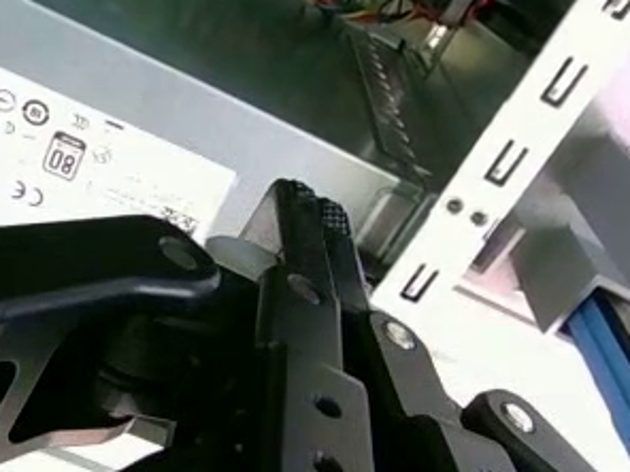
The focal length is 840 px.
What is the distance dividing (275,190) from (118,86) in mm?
68

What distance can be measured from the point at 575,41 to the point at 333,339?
110 mm

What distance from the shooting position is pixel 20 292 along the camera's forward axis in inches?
3.50

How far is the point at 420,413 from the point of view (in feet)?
0.348

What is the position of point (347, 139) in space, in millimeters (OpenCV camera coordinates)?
(8, -25, 225)

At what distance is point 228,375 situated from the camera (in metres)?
0.110

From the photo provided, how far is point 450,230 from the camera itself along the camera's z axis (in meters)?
0.211

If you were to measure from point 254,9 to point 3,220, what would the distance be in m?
0.125

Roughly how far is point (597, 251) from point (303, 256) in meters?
0.294

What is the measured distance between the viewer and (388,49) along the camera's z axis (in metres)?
0.343

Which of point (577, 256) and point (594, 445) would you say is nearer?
point (577, 256)

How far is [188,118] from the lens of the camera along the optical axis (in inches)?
8.26

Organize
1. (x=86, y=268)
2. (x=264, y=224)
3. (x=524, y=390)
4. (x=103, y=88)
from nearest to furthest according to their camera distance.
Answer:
(x=86, y=268)
(x=264, y=224)
(x=103, y=88)
(x=524, y=390)

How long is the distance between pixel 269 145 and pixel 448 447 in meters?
0.130

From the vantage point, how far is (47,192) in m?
0.217

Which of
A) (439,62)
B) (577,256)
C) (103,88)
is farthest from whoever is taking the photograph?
(577,256)

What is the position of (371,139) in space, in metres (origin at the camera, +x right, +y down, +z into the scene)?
(0.015, -0.026, 0.236)

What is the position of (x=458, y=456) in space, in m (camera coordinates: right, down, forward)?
(0.016, 0.025, 0.095)

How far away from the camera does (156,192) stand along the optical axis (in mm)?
219

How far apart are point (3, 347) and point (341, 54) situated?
23.4cm

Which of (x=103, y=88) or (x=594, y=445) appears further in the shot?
(x=594, y=445)

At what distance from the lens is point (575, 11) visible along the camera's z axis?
0.612 feet
